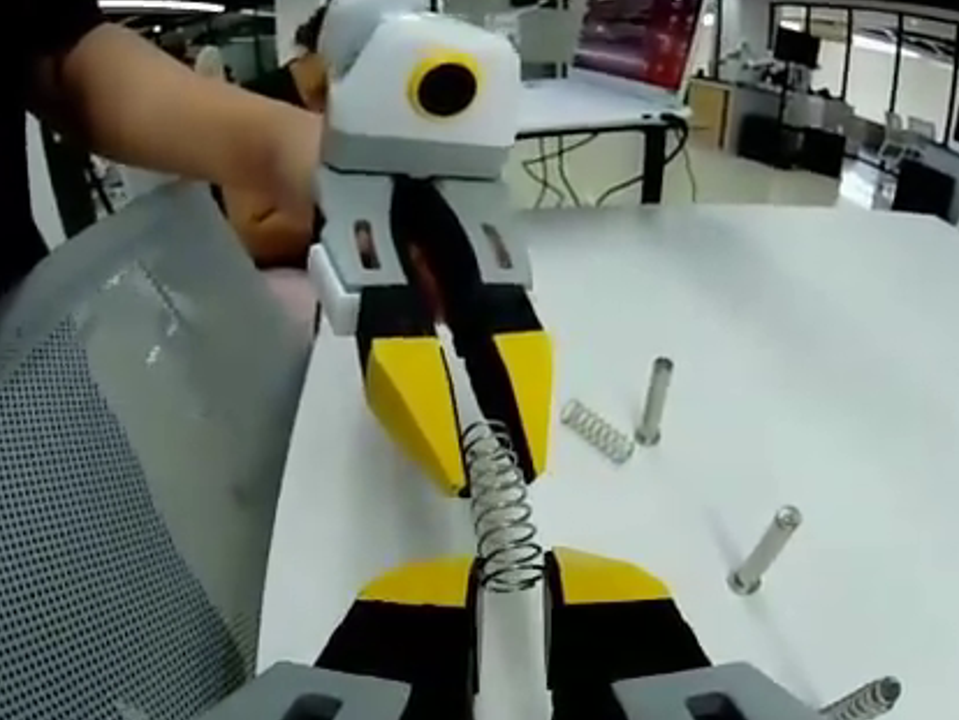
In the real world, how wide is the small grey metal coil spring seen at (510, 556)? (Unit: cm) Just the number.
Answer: 1.5
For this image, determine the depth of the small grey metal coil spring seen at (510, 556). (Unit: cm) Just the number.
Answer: 11.9
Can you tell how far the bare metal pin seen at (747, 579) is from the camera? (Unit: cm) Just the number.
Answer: 19.5
